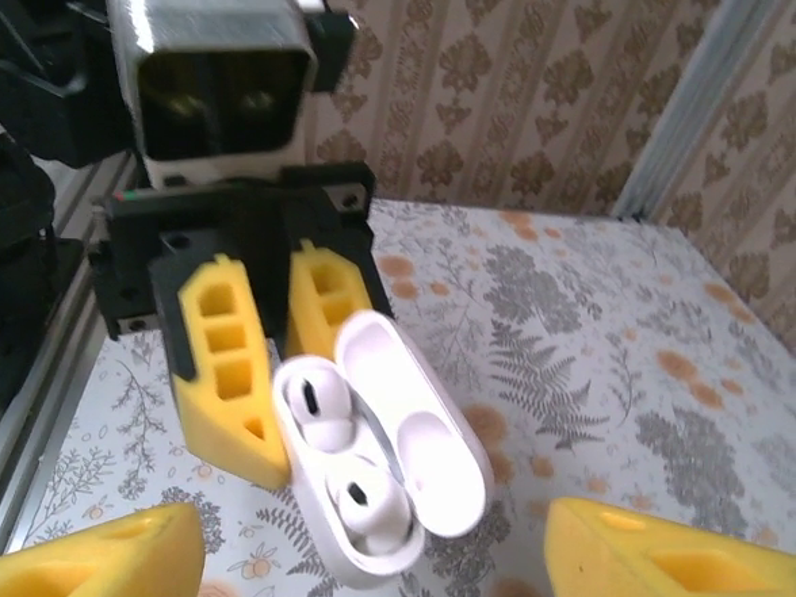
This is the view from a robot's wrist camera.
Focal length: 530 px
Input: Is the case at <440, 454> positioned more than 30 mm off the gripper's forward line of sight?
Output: No.
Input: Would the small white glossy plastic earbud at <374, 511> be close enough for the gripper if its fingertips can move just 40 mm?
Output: Yes.
